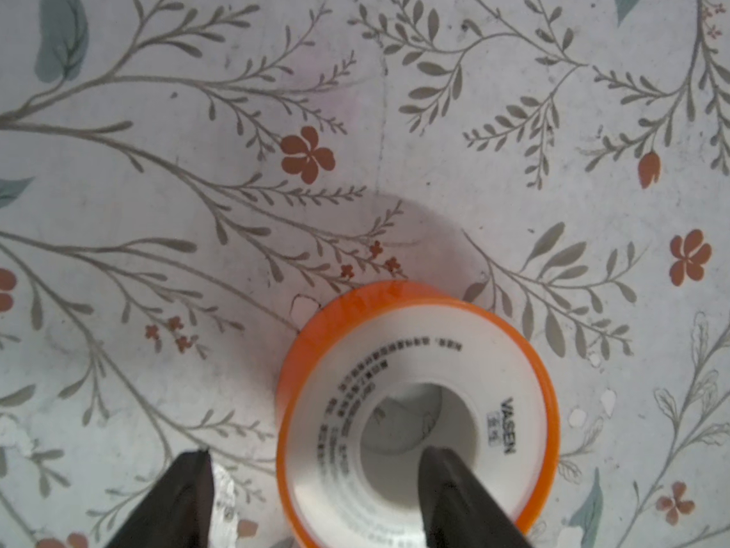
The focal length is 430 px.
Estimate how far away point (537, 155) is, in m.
0.124
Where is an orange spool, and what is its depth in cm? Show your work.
Location: (393, 333)
Endpoints: (276, 458), (559, 431)
Size in pixels = sqrt((559 - 276)**2 + (458 - 431)**2) = 284 px
Physical size ~ 7.1 cm
Depth = focal length * physical size / size in pixels = 430 * 7.1 / 284 = 10.8 cm
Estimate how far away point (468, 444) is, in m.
0.112
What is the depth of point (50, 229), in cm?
11.0
